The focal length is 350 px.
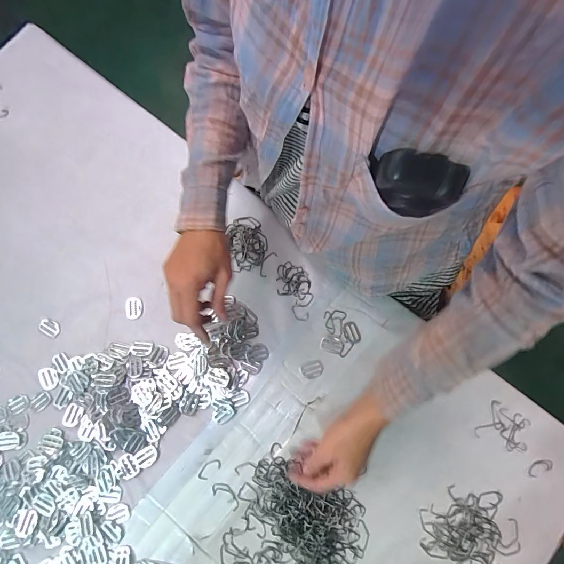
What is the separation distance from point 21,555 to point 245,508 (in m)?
0.32

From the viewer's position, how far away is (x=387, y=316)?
0.54 m

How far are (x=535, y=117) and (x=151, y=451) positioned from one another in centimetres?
54.2

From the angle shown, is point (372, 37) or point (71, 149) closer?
point (372, 37)

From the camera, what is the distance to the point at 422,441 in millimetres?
497

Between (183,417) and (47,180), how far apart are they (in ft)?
1.56

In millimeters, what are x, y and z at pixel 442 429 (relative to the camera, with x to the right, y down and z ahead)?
(237, 221, 501)

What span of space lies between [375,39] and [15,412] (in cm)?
62.7

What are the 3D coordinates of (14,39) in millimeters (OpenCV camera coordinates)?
(-502, -447, 693)

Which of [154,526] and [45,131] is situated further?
[45,131]

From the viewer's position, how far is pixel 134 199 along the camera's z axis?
60.5 cm

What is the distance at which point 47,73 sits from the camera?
67.9 cm

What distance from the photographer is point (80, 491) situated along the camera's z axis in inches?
18.02

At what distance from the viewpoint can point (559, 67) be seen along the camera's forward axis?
162 millimetres

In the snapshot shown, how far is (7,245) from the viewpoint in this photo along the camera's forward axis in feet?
1.88

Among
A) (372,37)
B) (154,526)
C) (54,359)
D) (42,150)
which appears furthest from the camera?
(42,150)

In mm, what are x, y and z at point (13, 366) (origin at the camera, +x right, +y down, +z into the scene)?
(-413, 132, 511)

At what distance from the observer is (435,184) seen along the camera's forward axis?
213 millimetres

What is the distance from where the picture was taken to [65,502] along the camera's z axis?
0.45 metres

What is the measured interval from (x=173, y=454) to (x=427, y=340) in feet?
1.26

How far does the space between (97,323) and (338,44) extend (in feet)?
1.61

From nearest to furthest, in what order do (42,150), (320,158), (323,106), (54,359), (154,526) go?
(323,106), (320,158), (154,526), (54,359), (42,150)

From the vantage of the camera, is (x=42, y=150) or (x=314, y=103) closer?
(x=314, y=103)
